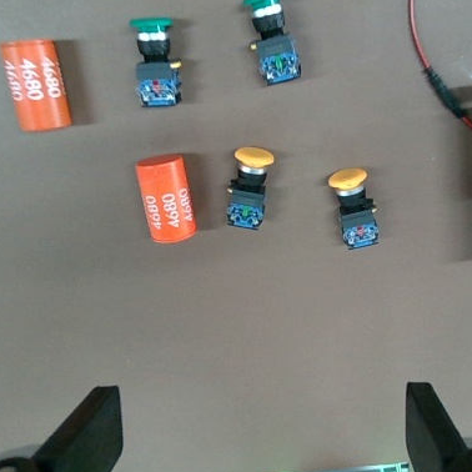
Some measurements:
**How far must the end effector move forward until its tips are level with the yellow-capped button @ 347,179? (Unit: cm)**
32.4

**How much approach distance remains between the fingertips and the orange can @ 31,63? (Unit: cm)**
28.2

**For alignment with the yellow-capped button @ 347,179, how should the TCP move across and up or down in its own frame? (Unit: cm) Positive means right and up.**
[6.0, 6.7]

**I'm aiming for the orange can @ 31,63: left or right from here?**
left

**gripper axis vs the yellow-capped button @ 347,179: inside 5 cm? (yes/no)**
no

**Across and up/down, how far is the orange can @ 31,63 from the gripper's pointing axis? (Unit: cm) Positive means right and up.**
[-22.8, 17.2]

